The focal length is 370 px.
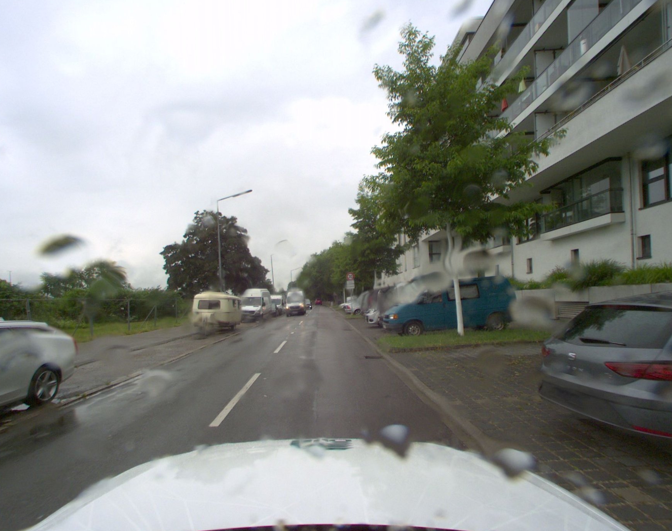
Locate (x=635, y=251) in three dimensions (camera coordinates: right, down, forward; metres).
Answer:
(11.67, -0.49, 15.42)

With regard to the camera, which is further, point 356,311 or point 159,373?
point 356,311

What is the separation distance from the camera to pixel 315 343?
12153 millimetres

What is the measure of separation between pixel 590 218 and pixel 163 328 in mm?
23153

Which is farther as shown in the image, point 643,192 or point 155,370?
point 643,192

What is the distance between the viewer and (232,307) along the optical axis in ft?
66.2

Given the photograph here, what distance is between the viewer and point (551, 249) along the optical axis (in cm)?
2076

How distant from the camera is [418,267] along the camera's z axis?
125 feet

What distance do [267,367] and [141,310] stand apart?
32.9m

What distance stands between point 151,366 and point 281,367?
4.01 metres

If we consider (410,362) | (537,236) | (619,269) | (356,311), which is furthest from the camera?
(356,311)

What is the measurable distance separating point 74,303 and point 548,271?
3571 cm

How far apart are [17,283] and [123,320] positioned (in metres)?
10.5

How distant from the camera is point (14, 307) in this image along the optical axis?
20.9 metres

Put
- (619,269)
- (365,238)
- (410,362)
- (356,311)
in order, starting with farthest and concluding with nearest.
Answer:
(356,311) > (365,238) > (619,269) > (410,362)

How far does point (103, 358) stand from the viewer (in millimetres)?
10861

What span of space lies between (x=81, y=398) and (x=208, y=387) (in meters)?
2.32

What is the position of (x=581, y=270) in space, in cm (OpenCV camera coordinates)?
(928, 25, 1480)

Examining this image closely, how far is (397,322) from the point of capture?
12.8 meters

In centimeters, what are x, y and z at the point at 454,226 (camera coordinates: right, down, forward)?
(338, -109, 1117)

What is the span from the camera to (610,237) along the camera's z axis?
16720 mm

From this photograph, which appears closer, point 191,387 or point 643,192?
point 191,387

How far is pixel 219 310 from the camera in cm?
1912
